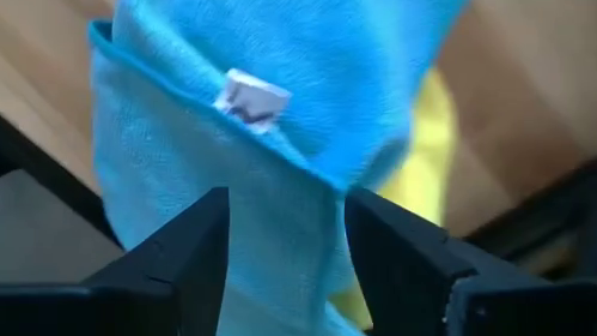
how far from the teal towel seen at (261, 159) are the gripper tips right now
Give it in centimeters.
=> 2.3 cm
